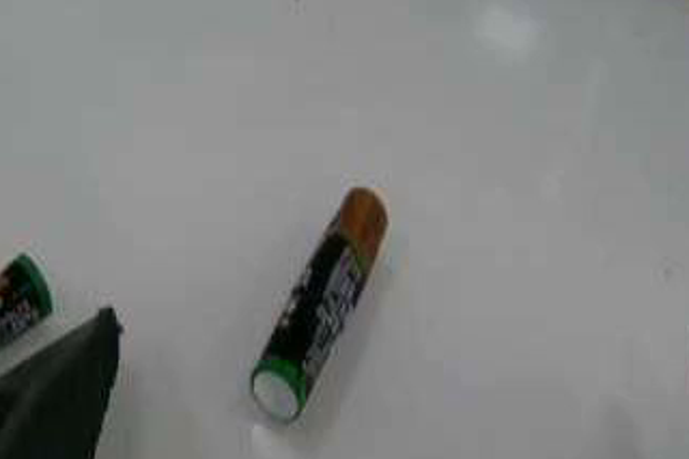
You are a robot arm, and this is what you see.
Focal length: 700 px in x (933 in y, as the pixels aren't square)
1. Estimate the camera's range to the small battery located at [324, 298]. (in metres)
0.116 m
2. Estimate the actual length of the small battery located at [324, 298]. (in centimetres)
4.1 cm
